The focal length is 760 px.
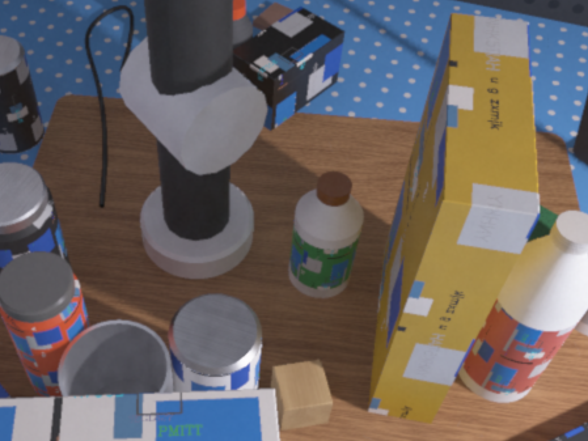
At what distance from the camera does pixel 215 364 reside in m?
0.579

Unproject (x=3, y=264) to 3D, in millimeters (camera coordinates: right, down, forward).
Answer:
(-255, 39, 650)

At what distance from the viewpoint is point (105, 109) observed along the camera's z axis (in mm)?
899

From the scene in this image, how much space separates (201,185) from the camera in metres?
0.682

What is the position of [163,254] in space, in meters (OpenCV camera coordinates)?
(-0.127, 0.033, 0.735)

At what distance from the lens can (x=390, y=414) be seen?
26.78 inches

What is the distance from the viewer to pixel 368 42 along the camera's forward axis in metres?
1.008

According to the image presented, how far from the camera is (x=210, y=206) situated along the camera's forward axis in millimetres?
708

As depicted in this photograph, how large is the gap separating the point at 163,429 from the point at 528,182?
0.862ft

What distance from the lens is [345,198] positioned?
667 millimetres

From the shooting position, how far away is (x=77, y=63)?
948 millimetres

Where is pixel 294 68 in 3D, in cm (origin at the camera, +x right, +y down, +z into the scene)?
(-0.1, -16.8, 85.3)

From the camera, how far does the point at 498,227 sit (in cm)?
47.0
